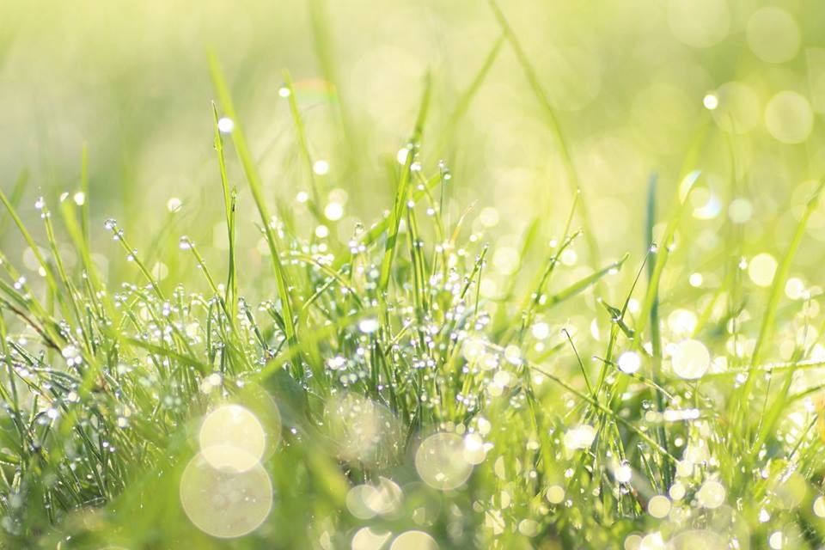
How far from the camera would you say the blade of grass at pixel (x=255, y=194) is?
Options: 260 millimeters | 127 millimeters | 531 millimeters | 62 millimeters
=> 260 millimeters
I want to know how far the point at (x=359, y=378) is from the camera.
Options: 273 millimeters | 578 millimeters
=> 273 millimeters
Please determine how far apart the blade of grass at pixel (x=255, y=194) and the point at (x=359, y=378) are.
Options: 40 millimeters | 20 millimeters
=> 40 millimeters
Is the separation between the point at (x=482, y=424) and the camera under 120 millimeters?
Options: Yes | No
=> No
distance camera the point at (x=669, y=473)
Options: 1137 millimeters | 547 millimeters | 127 millimeters | 263 millimeters
=> 263 millimeters
Tell me the distance from the camera to the point at (x=90, y=461).
Options: 263 millimeters | 55 millimeters | 120 millimeters
=> 263 millimeters
